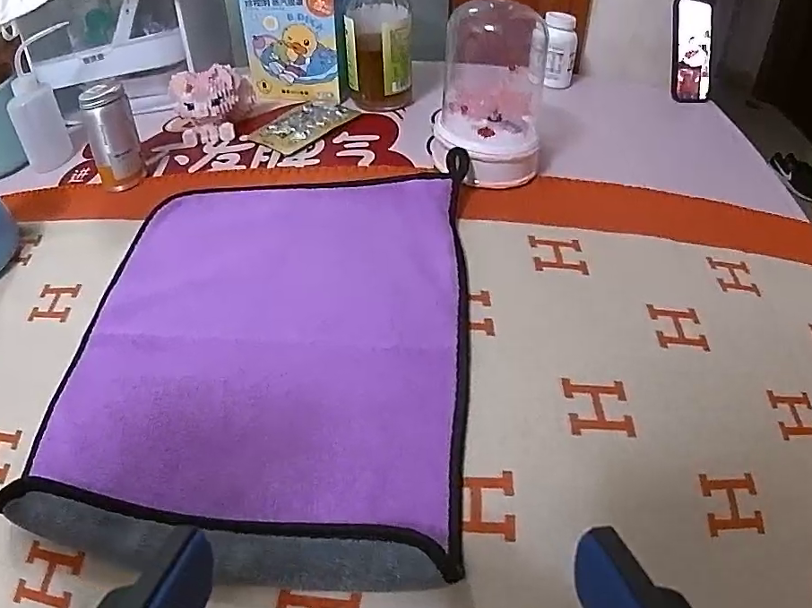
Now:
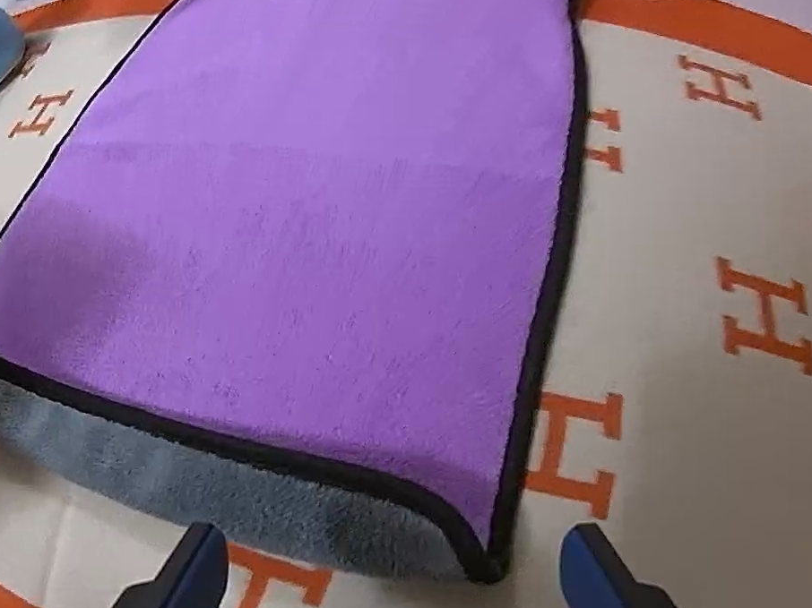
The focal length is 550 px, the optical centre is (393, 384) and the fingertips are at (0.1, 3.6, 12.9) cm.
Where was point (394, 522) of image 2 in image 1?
[398, 554]
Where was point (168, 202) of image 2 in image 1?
[195, 380]
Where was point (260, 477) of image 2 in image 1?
[313, 543]
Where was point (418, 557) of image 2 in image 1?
[414, 573]
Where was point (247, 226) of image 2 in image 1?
[261, 395]
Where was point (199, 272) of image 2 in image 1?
[234, 428]
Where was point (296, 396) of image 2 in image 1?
[318, 495]
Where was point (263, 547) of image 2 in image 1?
[315, 590]
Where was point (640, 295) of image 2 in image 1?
[514, 411]
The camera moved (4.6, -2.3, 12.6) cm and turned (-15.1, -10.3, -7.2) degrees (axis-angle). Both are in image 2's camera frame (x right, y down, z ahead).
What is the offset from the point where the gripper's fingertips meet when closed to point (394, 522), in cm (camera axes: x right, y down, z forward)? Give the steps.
In image 1: (398, 554)
Lens distortion: small
Corrected for the turn = (398, 554) rotated by (15.1, 10.3, 7.2) degrees = (484, 411)
Disparity in y = 411 - 522 = -111 px
Pixels from centre = 411 - 384 = 27 px
Depth = (focal length * move down - pixels from centre * move ahead) / disparity = (550 * (-2.3) - 27 * 12.6) / (-111) = (-1265 - 340.2) / (-111) = -1605.2 / (-111) = 14.5 cm
Right of the camera = (x - centre x) * depth / focal length = (394 - 393) * 14.5 / 550 = 0.0 cm
Down from the camera = (y - centre y) * depth / focal length = (522 - 384) * 14.5 / 550 = 3.6 cm
Offset = (right, down, depth) - fingertips = (0.0, 3.6, 14.5) - (0.1, 3.6, 12.9) = (-0.1, 0.0, 1.6) cm
Between the fingers? maybe
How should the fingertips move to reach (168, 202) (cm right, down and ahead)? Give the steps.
In image 1: (195, 380)
Lens distortion: too large to triangulate
Estimated depth: about 23.5 cm
Right of the camera: about -10.7 cm
Down from the camera: about -8.6 cm
Offset = (right, down, depth) - fingertips = (-10.7, -8.6, 23.5) - (0.1, 3.6, 12.9) = (-10.8, -12.2, 10.6) cm
Between the fingers? no
